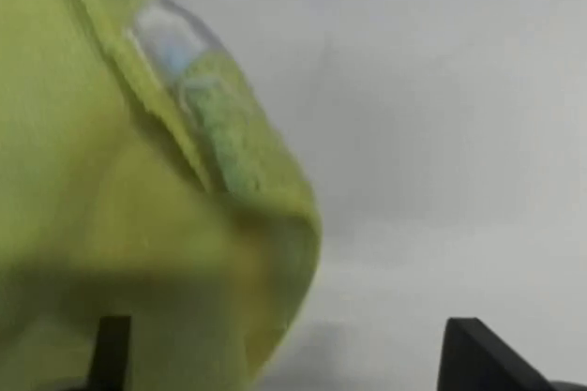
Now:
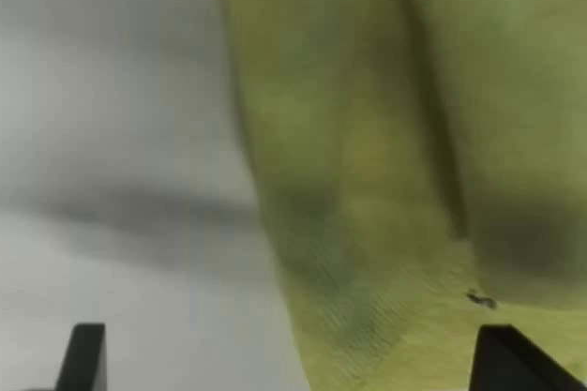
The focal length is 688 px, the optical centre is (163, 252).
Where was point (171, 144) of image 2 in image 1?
out of view
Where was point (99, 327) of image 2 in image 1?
on the gripper
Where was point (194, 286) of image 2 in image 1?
out of view
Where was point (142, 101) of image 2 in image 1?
out of view
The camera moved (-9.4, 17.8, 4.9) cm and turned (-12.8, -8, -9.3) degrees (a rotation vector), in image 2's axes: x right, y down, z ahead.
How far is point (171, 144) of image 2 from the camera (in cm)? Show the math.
Match in image 1: out of view, so can't triangulate
Estimated depth ≈ 18.8 cm
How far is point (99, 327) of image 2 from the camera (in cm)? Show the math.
Match in image 1: it moves with the camera, so can't triangulate
Estimated depth ≈ 15.2 cm
